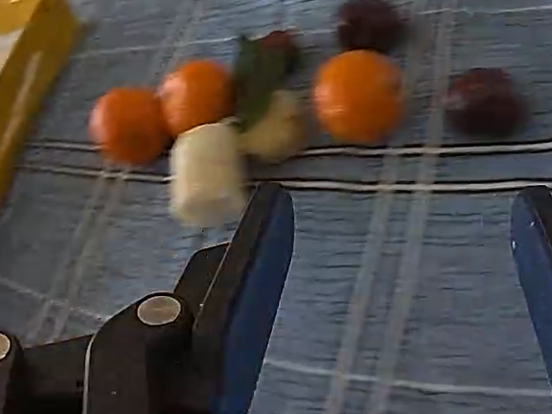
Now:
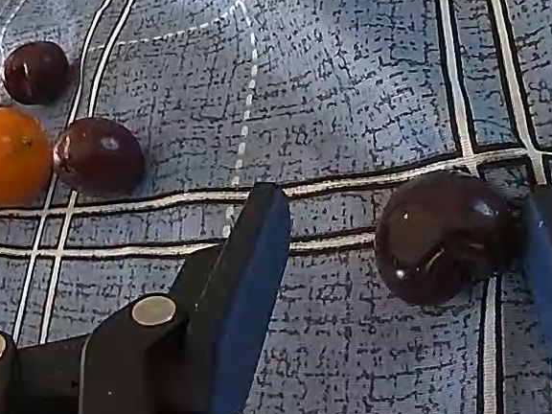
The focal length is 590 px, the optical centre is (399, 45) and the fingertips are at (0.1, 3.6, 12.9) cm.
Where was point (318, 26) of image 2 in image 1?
out of view
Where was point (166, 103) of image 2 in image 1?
[530, 66]
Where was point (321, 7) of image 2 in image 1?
out of view
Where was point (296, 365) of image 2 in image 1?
out of view
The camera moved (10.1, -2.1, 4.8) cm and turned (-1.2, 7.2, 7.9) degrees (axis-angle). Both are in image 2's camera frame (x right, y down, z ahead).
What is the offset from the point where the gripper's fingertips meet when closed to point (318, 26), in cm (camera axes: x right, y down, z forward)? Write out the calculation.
Match in image 1: out of view, so can't triangulate
Estimated depth ≈ 16.4 cm
Right of the camera = (x − centre x) × depth / focal length = (318 − 399) × 16.4 / 590 = -2.3 cm
Down from the camera = (y − centre y) × depth / focal length = (26 − 45) × 16.4 / 590 = -0.5 cm
From the fingertips = (right, down, depth) − fingertips = (-2.3, -0.5, 16.4) − (0.1, 3.6, 12.9) = (-2.4, -4.1, 3.5) cm
Between the fingers? no
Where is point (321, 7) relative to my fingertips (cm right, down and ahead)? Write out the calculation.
Match in image 1: out of view, so can't triangulate
Estimated depth ≈ 16.6 cm
Right of the camera = (x − centre x) × depth / focal length = (321 − 399) × 16.6 / 590 = -2.2 cm
Down from the camera = (y − centre y) × depth / focal length = (7 − 45) × 16.6 / 590 = -1.1 cm
From the fingertips = (right, down, depth) − fingertips = (-2.2, -1.1, 16.6) − (0.1, 3.6, 12.9) = (-2.3, -4.7, 3.7) cm
Between the fingers? no
